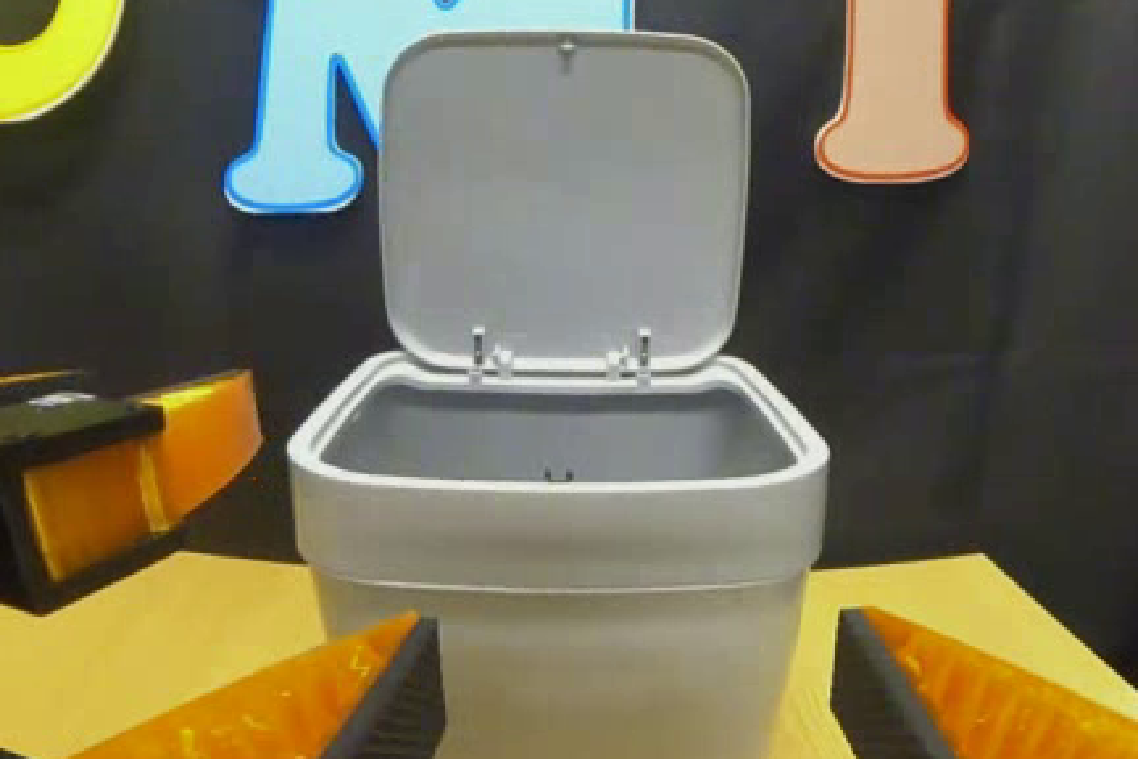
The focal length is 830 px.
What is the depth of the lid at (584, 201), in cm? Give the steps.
Physical span ≈ 19.1 cm
Opposite edges: (380, 201), (744, 201)
Span in pixels = 744 - 380 = 364 px
Distance from the camera = focal length * physical span / span in pixels = 830 * 19.1 / 364 = 43.6 cm
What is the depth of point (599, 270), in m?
0.443
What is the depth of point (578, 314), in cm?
45.0
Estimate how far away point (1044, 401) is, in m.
0.738
